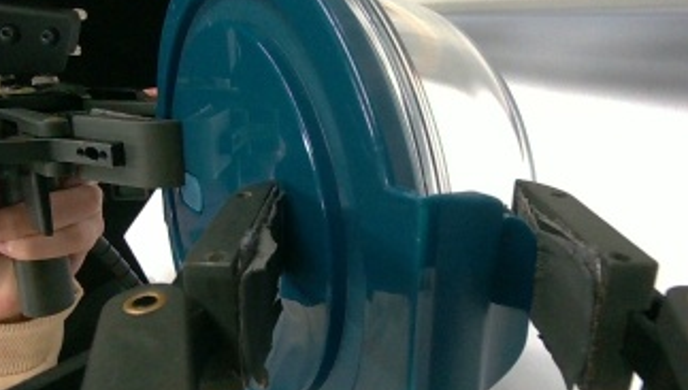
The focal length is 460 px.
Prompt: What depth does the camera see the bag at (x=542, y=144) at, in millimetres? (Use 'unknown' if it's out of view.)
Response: unknown

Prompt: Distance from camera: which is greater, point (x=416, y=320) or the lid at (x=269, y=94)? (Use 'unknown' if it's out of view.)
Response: The lid at (x=269, y=94).

